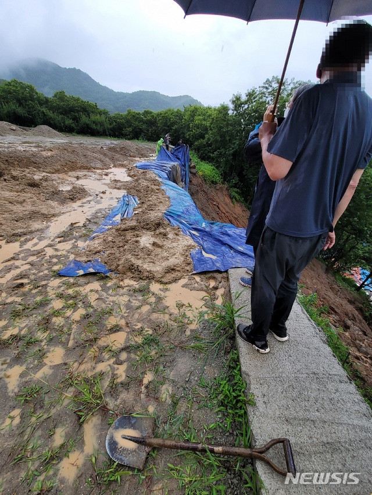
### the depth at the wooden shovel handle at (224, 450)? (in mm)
1172 millimeters.

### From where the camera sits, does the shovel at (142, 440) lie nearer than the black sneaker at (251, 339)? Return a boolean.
true

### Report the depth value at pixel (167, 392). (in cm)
About 144.7 centimeters.

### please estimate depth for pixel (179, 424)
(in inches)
The camera is 51.9 inches from pixel (179, 424).

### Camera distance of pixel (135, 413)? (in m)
1.344 meters from the camera.

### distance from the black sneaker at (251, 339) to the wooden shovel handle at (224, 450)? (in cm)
That's roughly 59.2 centimeters.

